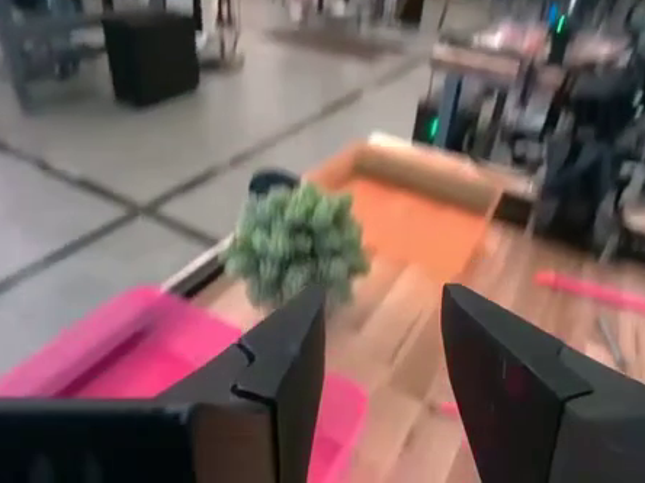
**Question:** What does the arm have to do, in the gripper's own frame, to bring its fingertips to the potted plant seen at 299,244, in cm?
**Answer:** Left by 5.7 centimetres, then down by 11.1 centimetres, then forward by 31.2 centimetres

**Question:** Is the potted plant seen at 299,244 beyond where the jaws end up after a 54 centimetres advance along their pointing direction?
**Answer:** No

